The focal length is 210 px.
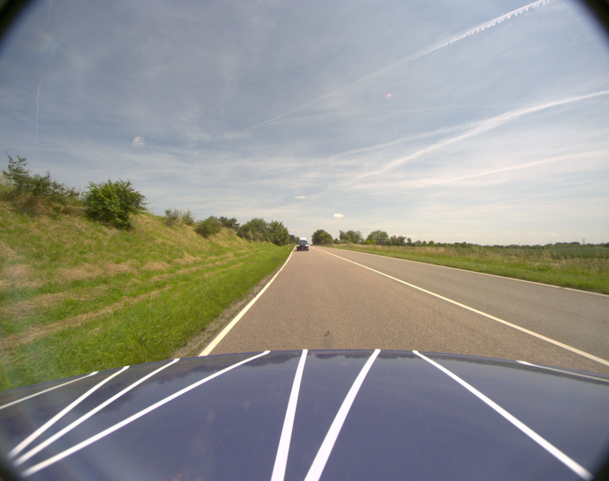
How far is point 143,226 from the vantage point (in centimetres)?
1212

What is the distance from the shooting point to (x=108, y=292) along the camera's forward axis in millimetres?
6008

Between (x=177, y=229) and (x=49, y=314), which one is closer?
(x=49, y=314)

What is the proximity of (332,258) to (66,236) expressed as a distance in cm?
1549

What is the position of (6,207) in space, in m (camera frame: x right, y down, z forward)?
(-9.40, -1.11, 6.73)

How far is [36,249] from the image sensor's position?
6.05 metres

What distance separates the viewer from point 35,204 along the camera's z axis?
723 cm

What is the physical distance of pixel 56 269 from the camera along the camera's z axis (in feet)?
19.2

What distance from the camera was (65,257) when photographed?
6.52m

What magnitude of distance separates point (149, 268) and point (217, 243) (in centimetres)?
1047

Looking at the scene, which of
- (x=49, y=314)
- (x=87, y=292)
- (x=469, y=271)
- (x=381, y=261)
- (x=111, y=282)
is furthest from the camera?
(x=381, y=261)

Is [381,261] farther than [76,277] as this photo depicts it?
Yes

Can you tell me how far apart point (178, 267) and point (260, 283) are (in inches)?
174

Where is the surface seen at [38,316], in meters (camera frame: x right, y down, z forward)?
(-5.40, 1.48, 4.32)

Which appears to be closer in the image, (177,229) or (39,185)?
(39,185)

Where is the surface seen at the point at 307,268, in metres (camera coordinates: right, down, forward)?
(0.11, 1.49, 12.69)

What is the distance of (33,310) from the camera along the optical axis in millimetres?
4443

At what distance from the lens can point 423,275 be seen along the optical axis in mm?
9347

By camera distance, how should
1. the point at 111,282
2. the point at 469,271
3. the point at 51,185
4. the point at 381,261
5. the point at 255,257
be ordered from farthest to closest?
the point at 255,257, the point at 381,261, the point at 469,271, the point at 51,185, the point at 111,282

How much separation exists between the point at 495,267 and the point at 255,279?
1185 centimetres

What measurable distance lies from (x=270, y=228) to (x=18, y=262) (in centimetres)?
5916

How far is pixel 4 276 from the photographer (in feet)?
15.9

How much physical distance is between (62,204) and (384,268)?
46.7 ft
